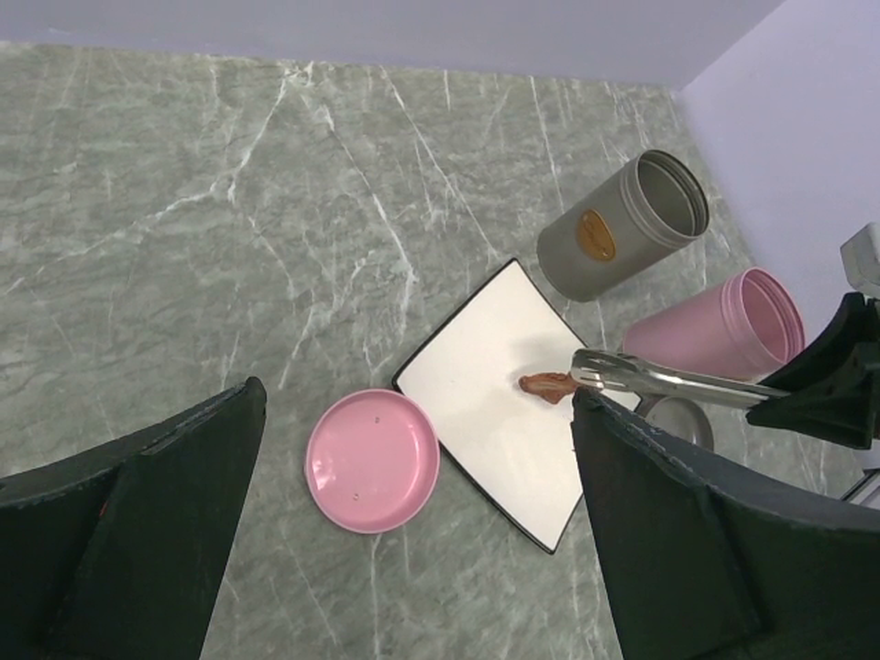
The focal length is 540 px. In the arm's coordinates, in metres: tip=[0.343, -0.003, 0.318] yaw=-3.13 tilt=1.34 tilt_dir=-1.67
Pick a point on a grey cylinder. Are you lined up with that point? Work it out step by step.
Grey cylinder: at (649, 209)
Going straight down, the gripper lands at: (250, 509)
Offset right in the image: about 0.296 m
Offset up in the image: about 0.273 m
Image right, in the arm's axes = (cos(yaw), sin(yaw)) = (cos(-3.13), sin(-3.13)) = (-1.000, -0.012)
Image up, in the arm's axes = (-sin(yaw), cos(yaw)) = (0.012, -1.000)
Move = offset right * image right + offset up * image up = 0.296 * (-1.000, -0.012) + 0.273 * (0.012, -1.000) = (-0.293, -0.277) m
New position = tip + move = (0.343, -0.003) + (-0.293, -0.277) = (0.050, -0.280) m
Length of the move = sqrt((-0.293)^2 + (-0.277)^2) = 0.403 m
Lined up (within 0.02 m)? 0.403 >= 0.02, so no
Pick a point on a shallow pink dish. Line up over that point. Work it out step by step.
Shallow pink dish: at (374, 447)
Going straight down, the gripper lands at: (250, 509)
Offset right in the image: about 0.092 m
Offset up in the image: about 0.055 m
Image right, in the arm's axes = (cos(yaw), sin(yaw)) = (cos(-3.13), sin(-3.13)) = (-1.000, -0.012)
Image up, in the arm's axes = (-sin(yaw), cos(yaw)) = (0.012, -1.000)
Move = offset right * image right + offset up * image up = 0.092 * (-1.000, -0.012) + 0.055 * (0.012, -1.000) = (-0.091, -0.056) m
New position = tip + move = (0.343, -0.003) + (-0.091, -0.056) = (0.252, -0.059) m
Length of the move = sqrt((-0.091)^2 + (-0.056)^2) = 0.107 m
Lined up already (within 0.02 m)? 0.107 >= 0.02, so no
